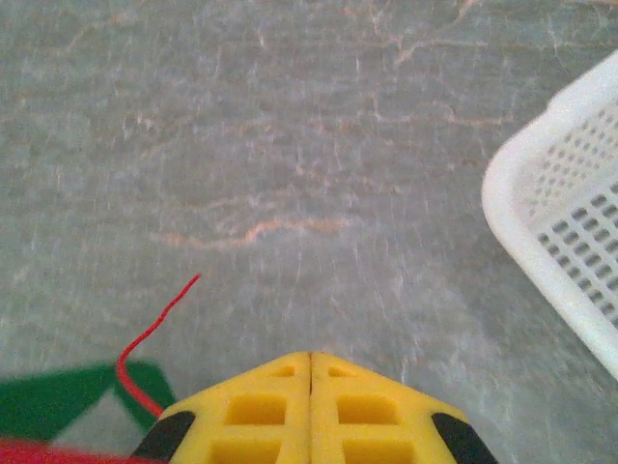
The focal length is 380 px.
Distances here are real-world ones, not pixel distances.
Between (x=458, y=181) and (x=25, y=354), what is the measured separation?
0.407 m

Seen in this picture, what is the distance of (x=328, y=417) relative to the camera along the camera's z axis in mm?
64

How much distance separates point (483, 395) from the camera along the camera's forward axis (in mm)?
253

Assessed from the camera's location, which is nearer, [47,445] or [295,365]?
[295,365]

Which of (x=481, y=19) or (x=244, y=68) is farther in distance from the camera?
(x=244, y=68)

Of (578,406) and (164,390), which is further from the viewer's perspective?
(164,390)

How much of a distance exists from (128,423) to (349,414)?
0.304 m

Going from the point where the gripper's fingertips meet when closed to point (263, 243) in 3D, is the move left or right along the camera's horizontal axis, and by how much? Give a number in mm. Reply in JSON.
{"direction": "left", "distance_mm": 42}

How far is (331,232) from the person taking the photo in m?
0.304

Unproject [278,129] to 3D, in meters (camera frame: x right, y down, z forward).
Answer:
(-0.031, -0.089, 0.337)

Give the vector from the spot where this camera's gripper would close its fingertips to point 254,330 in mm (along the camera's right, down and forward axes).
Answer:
(-47, 45, 205)

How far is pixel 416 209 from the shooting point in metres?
0.293

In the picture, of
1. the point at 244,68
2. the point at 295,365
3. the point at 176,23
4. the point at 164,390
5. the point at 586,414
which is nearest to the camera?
the point at 295,365

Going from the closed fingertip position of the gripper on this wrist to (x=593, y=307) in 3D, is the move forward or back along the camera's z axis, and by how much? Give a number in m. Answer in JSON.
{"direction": "forward", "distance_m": 0.069}

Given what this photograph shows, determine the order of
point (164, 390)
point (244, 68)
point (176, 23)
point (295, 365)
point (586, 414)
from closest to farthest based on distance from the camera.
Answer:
point (295, 365)
point (586, 414)
point (164, 390)
point (244, 68)
point (176, 23)

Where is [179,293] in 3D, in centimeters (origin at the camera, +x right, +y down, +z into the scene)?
(-11.4, 5.5, 32.1)

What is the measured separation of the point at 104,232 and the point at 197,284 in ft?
0.369

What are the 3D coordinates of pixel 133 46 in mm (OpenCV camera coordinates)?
(-192, -195, 402)

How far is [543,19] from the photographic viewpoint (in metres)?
0.307

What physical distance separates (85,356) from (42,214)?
154 mm

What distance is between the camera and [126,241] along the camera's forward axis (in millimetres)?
345

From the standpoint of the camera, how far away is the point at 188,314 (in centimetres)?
31.4

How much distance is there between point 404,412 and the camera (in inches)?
2.55

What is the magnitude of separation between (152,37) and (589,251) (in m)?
0.445

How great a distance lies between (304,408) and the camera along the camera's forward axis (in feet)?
0.216

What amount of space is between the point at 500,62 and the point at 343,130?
13.9cm

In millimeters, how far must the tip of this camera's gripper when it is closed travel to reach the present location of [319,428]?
33
